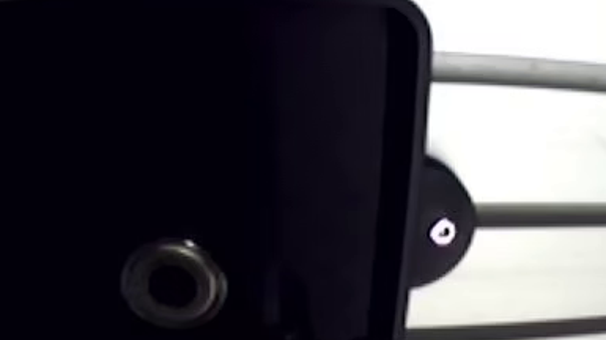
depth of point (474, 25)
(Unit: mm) 175
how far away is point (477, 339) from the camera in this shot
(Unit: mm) 221
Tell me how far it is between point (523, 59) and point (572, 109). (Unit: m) 0.024
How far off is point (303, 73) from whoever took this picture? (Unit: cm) 17.2
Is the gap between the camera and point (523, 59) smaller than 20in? Yes
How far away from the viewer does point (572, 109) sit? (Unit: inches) 7.4
